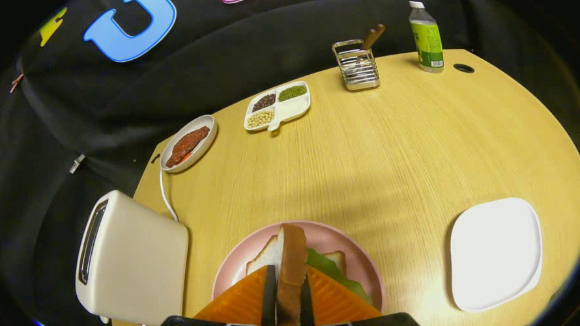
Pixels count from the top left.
**The wooden handle at (374, 36) is how far from the camera? [centimetres] Format: JSON**
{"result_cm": 27.8}

**In this picture, how far from the camera is the leafy greens at (332, 270)? [centimetres] Format: JSON**
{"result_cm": 17.3}

**Order the point at (186, 185) and the cream toaster at (133, 267) by distance to the camera: which is closest? Format: JSON**
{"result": "cream toaster at (133, 267)"}

**which of the pale wooden counter at (387, 149) and the round pink plate at (362, 267) does the camera see from farther away
Format: JSON**
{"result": "pale wooden counter"}

